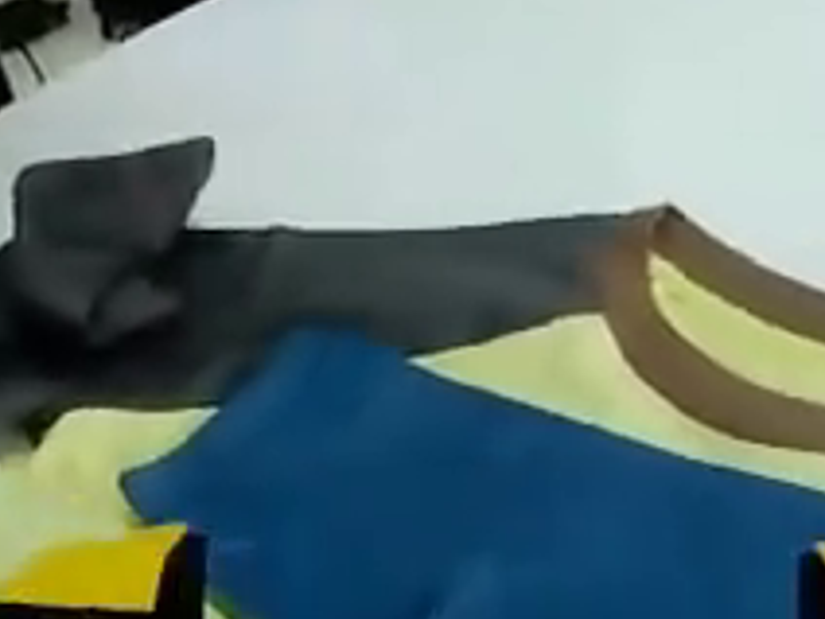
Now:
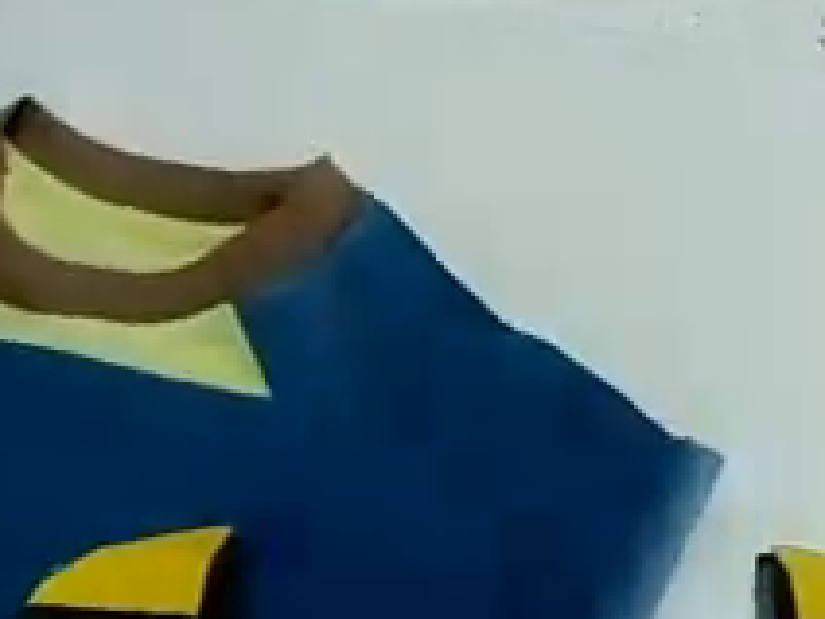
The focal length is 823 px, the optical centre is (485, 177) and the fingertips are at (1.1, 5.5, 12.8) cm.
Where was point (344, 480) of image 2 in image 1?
out of view
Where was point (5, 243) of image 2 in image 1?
[689, 360]
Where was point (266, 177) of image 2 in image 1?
out of view
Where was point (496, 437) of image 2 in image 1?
out of view
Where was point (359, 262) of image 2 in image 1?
out of view
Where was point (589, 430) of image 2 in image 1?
out of view
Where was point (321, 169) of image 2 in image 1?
out of view
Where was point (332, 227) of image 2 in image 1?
out of view
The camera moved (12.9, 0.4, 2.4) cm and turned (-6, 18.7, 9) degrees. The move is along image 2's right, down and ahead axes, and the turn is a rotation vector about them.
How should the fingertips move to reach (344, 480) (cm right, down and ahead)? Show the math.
Match in image 1: out of view, so can't triangulate
Estimated depth ≈ 16.0 cm
Right of the camera ≈ -2.9 cm
Down from the camera ≈ 6.3 cm
Offset = (right, down, depth) - fingertips = (-2.9, 6.3, 16.0) - (1.1, 5.5, 12.8) = (-4.0, 0.8, 3.2) cm
If I closed now, would that point be between the fingertips? no
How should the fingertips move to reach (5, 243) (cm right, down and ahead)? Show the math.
Match in image 1: (689, 360)
Lens distortion: too large to triangulate
Estimated depth ≈ 21.4 cm
Right of the camera ≈ -14.2 cm
Down from the camera ≈ 2.0 cm
Offset = (right, down, depth) - fingertips = (-14.2, 2.0, 21.4) - (1.1, 5.5, 12.8) = (-15.3, -3.5, 8.6) cm
If I closed now, would that point be between the fingertips? no
